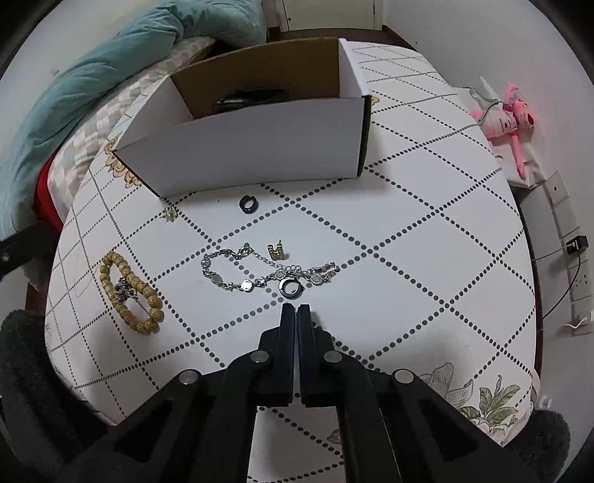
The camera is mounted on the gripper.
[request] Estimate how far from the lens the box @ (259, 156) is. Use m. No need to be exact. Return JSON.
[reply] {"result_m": 0.14}
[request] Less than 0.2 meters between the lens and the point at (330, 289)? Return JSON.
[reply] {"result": true}
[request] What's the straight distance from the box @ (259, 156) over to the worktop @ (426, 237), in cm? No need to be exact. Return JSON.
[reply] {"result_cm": 13}
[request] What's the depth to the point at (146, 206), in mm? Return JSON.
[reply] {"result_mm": 184}
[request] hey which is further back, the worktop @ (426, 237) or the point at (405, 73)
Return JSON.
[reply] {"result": "point at (405, 73)"}
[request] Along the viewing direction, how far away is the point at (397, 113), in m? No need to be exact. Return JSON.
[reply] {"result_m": 0.18}
